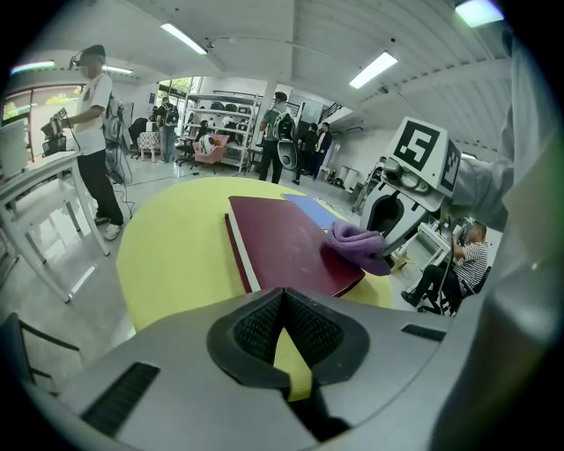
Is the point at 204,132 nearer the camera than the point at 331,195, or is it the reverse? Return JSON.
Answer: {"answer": "point at 204,132"}
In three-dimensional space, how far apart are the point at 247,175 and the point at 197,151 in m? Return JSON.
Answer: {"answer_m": 1.43}
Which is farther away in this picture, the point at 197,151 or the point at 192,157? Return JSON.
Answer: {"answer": "point at 192,157"}
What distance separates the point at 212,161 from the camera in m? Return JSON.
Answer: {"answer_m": 2.95}
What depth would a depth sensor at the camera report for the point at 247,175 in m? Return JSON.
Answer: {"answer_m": 3.54}
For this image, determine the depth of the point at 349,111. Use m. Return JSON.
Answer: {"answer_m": 3.53}
